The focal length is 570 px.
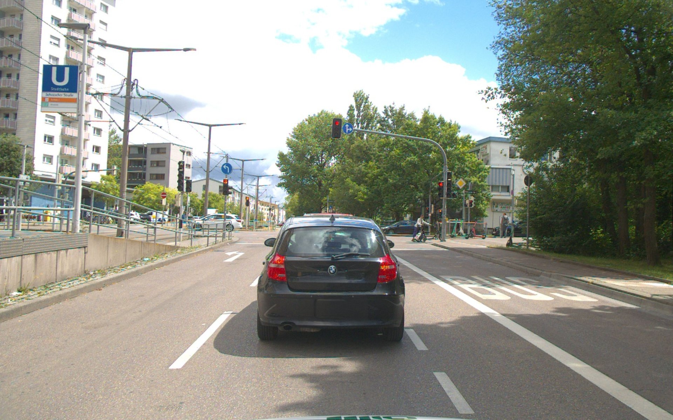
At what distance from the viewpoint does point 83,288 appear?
387 inches

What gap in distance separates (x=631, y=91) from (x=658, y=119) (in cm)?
372

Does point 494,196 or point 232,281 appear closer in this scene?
point 232,281

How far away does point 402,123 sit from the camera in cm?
7104

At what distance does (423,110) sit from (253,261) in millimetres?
59422

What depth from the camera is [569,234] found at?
21.8m

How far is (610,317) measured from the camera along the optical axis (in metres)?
8.49

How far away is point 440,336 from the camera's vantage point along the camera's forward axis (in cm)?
698

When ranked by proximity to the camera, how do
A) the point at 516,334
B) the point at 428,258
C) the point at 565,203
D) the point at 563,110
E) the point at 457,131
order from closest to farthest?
the point at 516,334 → the point at 563,110 → the point at 428,258 → the point at 565,203 → the point at 457,131

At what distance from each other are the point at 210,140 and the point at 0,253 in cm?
4685

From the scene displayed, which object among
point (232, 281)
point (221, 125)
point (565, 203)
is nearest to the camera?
point (232, 281)

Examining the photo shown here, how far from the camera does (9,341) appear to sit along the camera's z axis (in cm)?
636

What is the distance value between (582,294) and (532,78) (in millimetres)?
13819

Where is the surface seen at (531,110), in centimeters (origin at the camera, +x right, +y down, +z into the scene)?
(583, -282, 1743)

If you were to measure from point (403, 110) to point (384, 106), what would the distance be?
8.42 ft

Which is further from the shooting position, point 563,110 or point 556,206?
point 556,206

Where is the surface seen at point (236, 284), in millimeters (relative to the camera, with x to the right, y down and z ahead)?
(-2147, 1516, 11522)

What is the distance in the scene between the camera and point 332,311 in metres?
6.06

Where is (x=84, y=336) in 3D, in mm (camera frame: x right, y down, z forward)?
(-3046, 1471, 6696)

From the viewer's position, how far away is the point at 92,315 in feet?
26.5

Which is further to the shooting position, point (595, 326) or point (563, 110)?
point (563, 110)

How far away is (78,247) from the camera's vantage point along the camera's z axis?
10948 millimetres

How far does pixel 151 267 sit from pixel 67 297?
177 inches
